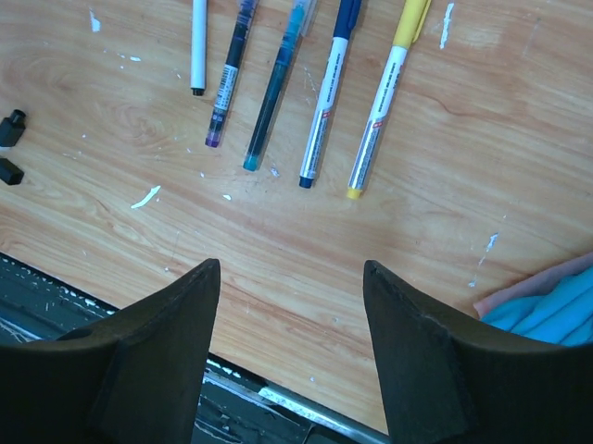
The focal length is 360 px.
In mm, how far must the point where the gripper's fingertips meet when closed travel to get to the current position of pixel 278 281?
138

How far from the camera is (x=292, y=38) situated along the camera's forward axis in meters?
0.23

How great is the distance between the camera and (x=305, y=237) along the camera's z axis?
0.889 feet

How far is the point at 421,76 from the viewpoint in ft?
0.76

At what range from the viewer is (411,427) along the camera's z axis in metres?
0.09

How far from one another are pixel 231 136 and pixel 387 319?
19.7cm

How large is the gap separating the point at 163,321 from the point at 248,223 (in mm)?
195

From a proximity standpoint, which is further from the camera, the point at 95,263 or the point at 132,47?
the point at 95,263

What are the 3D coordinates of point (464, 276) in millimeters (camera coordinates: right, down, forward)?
(120, 40, 251)

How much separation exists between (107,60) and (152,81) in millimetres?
42

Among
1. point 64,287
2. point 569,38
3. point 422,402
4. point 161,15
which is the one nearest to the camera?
point 422,402

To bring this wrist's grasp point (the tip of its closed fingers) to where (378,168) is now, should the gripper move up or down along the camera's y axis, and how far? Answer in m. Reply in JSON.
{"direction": "up", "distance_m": 0.055}

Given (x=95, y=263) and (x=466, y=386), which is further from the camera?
(x=95, y=263)

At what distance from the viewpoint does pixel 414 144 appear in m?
0.24

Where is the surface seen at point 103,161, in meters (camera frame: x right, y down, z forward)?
(-0.158, -0.048, 0.296)

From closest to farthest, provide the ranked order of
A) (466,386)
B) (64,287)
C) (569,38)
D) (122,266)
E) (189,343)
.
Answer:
(466,386)
(189,343)
(569,38)
(122,266)
(64,287)

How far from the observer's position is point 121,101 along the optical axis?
0.28 m

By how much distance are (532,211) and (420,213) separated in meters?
0.07

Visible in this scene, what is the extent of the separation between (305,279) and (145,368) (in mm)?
209

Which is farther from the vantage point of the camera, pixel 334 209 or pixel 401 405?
pixel 334 209

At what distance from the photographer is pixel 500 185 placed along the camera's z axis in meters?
0.23

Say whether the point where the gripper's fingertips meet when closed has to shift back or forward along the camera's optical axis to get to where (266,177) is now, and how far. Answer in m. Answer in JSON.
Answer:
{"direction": "forward", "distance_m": 0.119}

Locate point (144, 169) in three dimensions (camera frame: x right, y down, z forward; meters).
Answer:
(-0.121, -0.040, 0.289)

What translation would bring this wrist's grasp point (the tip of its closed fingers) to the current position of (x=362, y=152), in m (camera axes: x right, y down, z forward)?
(0.052, -0.064, 0.090)

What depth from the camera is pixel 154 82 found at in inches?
10.69

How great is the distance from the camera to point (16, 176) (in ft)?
1.02

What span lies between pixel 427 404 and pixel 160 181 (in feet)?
0.85
